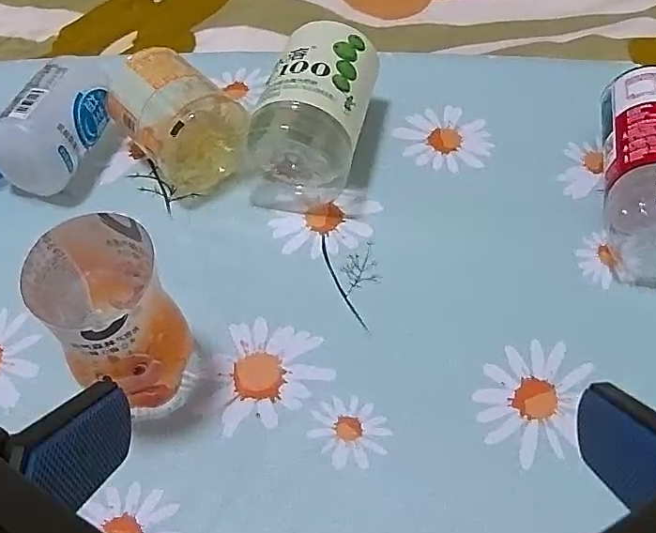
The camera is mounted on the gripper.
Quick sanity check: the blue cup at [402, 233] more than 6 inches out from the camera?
There isn't a blue cup in this view.

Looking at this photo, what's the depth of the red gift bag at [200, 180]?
The camera can't see the red gift bag from here.

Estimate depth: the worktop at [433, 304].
14.1 inches

